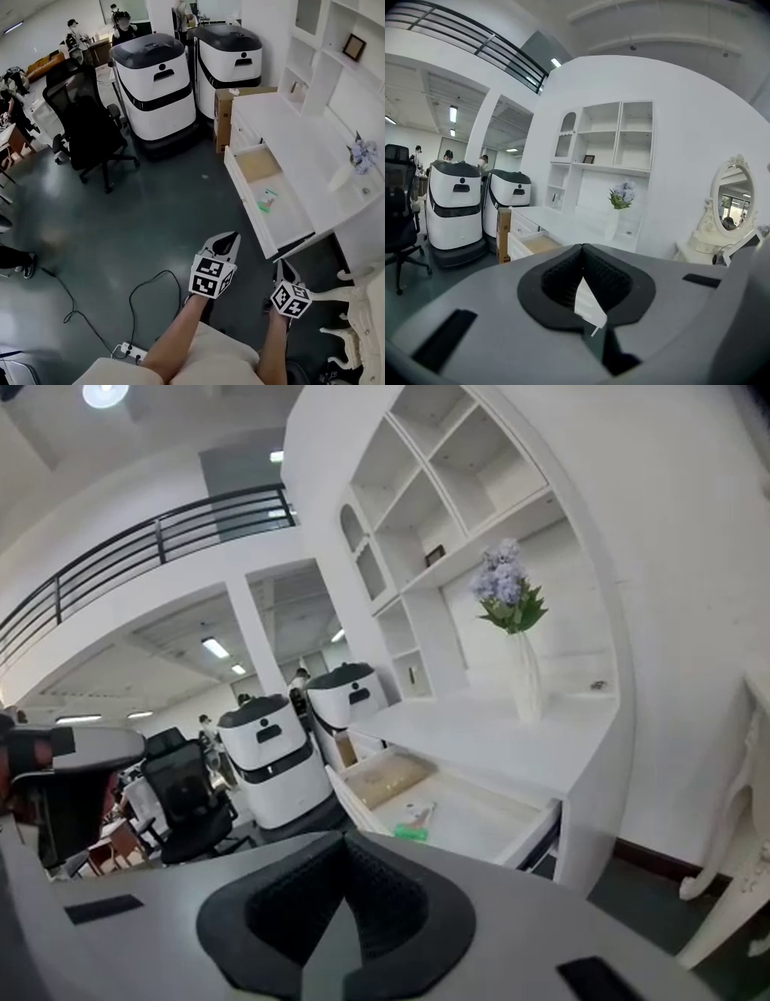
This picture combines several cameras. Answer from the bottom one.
The depth of the open drawer at [484, 817] is 0.427 m.
The depth of point [390, 790] is 0.594 m.
The depth of point [449, 829] is 0.423 m.
The depth of point [248, 635] is 1.900 m.
